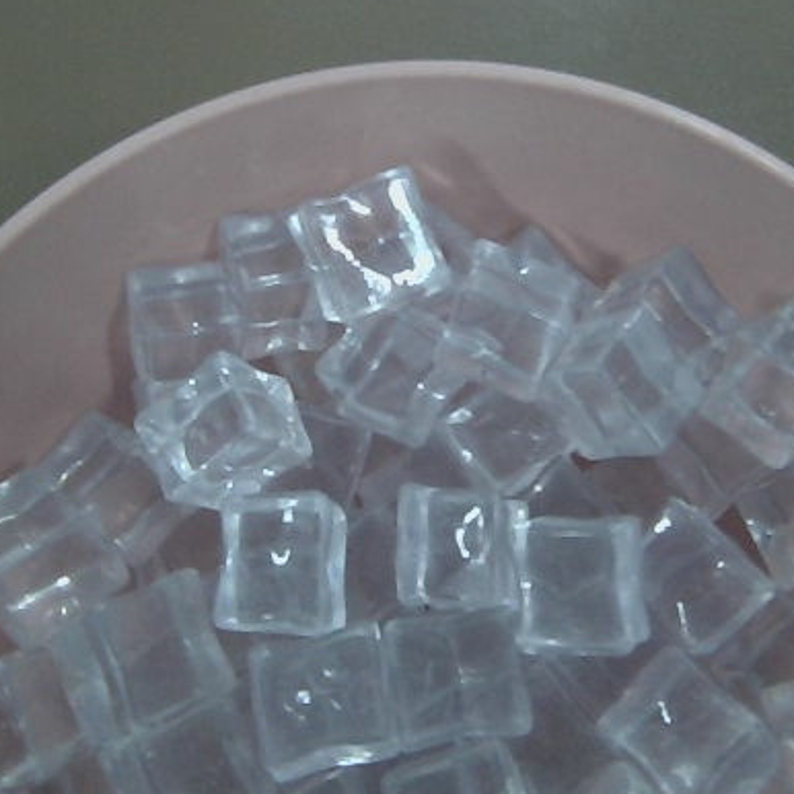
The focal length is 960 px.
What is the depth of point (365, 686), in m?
0.171
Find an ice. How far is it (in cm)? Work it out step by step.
Position in the image: (453, 546)
Edges: (455, 490), (455, 609)
Apparent size = 609 − 490 = 119 px
True size ≈ 2.2 cm
Depth = focal length × true size ÷ apparent size = 960 × 2.2 ÷ 119 = 17.7 cm
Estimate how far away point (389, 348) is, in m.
0.194
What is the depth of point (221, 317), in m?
0.193
